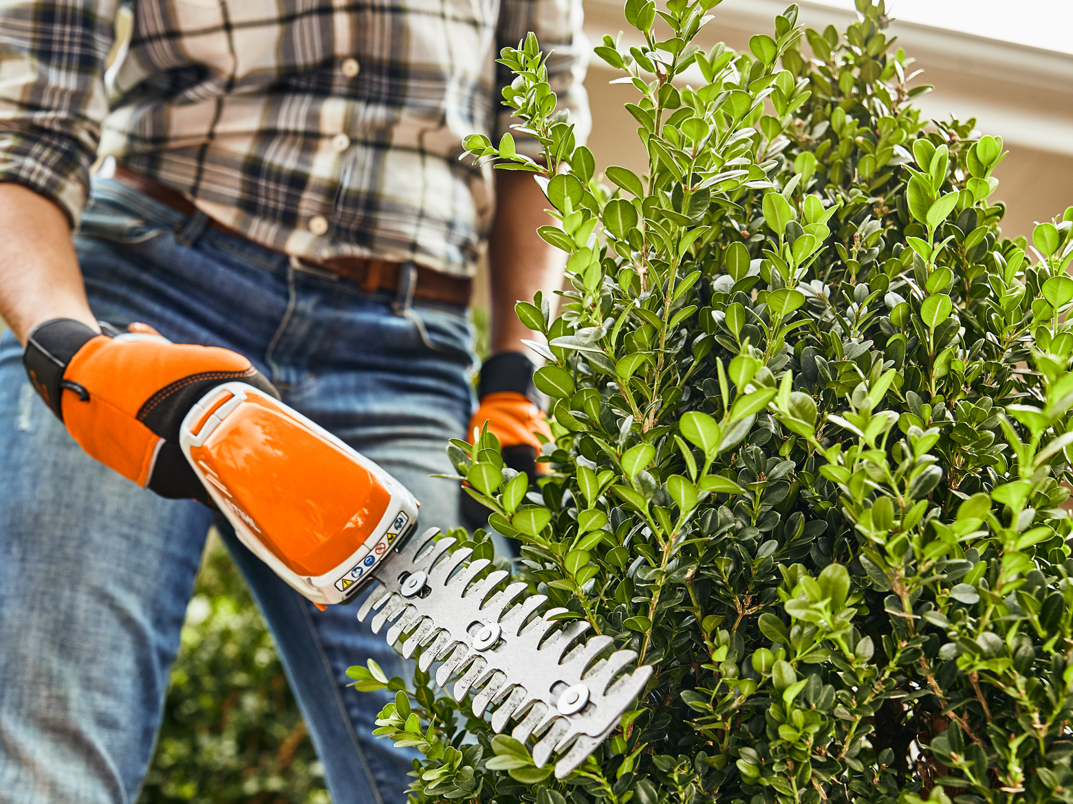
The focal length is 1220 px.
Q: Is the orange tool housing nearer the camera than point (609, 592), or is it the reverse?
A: point (609, 592)
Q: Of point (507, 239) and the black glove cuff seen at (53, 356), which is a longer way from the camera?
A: point (507, 239)
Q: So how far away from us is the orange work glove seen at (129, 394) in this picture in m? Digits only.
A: 0.764
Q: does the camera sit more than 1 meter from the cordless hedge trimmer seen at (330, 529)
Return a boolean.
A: False
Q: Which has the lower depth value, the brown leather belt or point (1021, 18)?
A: brown leather belt
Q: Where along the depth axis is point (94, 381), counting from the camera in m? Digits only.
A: 0.783
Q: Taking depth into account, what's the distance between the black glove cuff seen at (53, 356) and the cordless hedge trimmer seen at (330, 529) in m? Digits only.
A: 0.265
